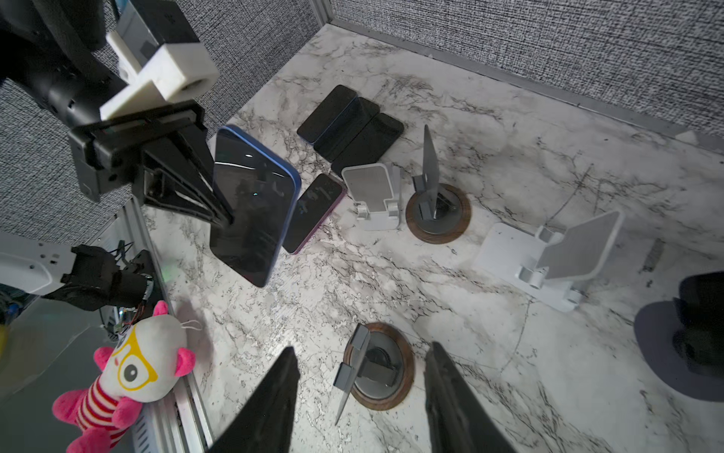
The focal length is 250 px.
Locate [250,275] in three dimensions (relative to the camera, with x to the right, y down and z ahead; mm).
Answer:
(-98, 53, 247)

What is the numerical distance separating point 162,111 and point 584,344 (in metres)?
0.462

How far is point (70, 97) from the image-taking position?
0.195 meters

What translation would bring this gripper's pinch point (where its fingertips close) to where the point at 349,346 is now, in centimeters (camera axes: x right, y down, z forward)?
(-0.1, 11.5, 25.1)

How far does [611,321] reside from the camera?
0.896 ft

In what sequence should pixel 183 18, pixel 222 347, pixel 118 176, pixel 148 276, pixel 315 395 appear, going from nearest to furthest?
pixel 183 18 < pixel 118 176 < pixel 315 395 < pixel 222 347 < pixel 148 276

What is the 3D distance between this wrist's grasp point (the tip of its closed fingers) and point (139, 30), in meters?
0.203

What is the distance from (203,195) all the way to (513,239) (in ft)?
1.172

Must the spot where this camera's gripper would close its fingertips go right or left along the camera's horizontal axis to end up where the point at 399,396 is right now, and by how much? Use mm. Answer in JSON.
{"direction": "right", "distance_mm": 59}

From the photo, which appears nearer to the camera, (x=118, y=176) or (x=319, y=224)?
(x=118, y=176)

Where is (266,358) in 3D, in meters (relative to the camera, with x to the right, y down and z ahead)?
(-0.130, 0.203, 0.387)

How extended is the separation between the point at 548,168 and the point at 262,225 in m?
0.390

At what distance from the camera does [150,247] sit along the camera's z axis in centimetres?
59.3

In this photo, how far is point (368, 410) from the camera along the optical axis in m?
0.315

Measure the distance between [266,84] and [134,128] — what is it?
0.591 m

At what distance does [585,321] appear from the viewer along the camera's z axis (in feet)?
0.921

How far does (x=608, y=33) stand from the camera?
1.117 feet

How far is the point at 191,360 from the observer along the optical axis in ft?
1.294

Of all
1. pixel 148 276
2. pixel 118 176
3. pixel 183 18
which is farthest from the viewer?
pixel 148 276

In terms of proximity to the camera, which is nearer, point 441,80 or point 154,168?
point 154,168

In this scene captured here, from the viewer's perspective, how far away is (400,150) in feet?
1.509

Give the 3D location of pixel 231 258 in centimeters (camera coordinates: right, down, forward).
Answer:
(-11.7, 3.8, 24.8)

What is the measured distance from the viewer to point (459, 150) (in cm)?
42.0

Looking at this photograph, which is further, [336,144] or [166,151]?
[336,144]

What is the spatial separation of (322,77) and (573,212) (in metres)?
0.564

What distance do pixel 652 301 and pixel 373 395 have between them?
0.319 m

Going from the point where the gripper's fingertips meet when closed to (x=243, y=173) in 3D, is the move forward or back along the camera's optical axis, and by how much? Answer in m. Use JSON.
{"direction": "forward", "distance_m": 0.097}
